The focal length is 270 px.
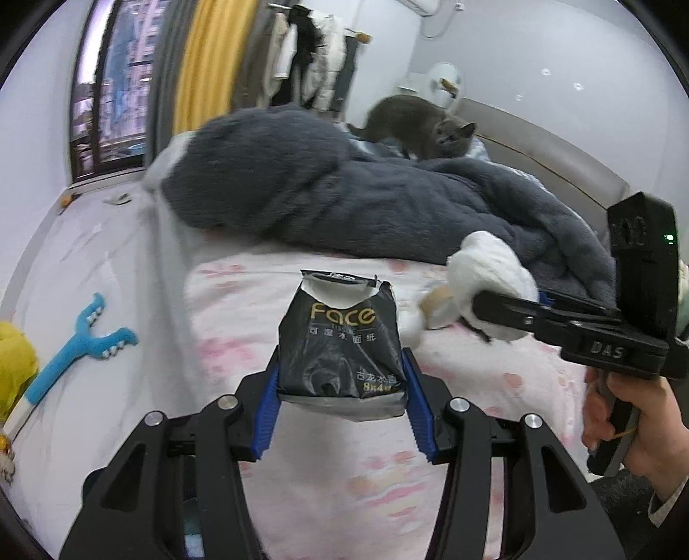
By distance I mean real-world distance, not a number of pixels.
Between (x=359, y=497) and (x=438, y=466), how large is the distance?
0.193ft

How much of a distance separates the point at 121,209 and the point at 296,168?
1.485 metres

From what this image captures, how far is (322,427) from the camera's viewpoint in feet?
0.525

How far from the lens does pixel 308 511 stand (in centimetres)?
12.1

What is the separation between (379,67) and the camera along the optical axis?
1.849 meters

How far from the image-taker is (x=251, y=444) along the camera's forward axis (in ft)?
0.203

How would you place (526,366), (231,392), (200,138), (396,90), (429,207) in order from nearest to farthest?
(231,392)
(200,138)
(526,366)
(429,207)
(396,90)

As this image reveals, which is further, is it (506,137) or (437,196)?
(506,137)

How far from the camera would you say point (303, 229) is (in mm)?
292

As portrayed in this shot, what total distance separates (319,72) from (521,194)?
6.047 ft

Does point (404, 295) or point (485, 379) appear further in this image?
point (404, 295)

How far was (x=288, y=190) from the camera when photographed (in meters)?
0.261

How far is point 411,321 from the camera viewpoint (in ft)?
0.681

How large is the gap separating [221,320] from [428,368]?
0.186 metres

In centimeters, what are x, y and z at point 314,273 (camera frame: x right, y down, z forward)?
(-1.5, -0.6, 14.0)

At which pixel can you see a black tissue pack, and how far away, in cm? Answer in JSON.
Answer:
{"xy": [342, 349], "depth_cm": 11.0}

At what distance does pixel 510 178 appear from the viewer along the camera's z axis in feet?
1.379

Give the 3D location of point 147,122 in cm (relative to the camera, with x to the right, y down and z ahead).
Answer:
(-124.0, -104.0, 109.3)
